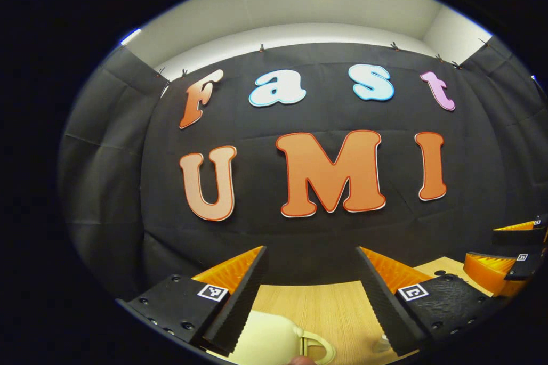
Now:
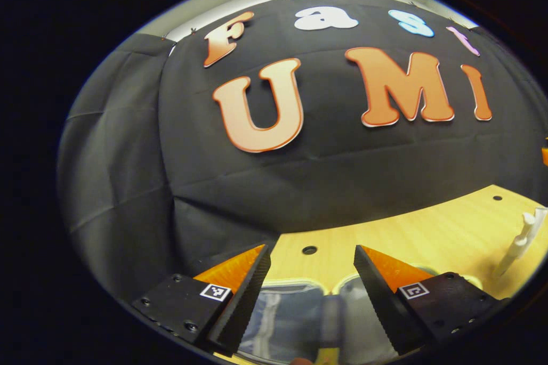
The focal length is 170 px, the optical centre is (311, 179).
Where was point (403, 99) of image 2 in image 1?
[324, 192]
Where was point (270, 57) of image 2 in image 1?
[222, 141]
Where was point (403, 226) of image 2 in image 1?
[318, 295]
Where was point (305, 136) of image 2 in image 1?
[237, 216]
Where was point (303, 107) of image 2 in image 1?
[234, 194]
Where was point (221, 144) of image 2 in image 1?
[182, 203]
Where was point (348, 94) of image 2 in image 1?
[273, 185]
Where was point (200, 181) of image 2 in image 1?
[164, 227]
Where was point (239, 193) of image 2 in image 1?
[190, 244]
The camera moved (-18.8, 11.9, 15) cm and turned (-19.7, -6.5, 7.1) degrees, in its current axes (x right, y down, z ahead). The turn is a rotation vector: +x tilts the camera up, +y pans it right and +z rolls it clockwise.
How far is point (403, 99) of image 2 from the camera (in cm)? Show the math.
Same point in image 1: (324, 192)
Lens distortion: too large to triangulate
Depth by eye ≈ 42.6 cm
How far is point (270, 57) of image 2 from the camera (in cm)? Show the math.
Same point in image 1: (222, 141)
Lens distortion: too large to triangulate
Depth by eye ≈ 41.2 cm
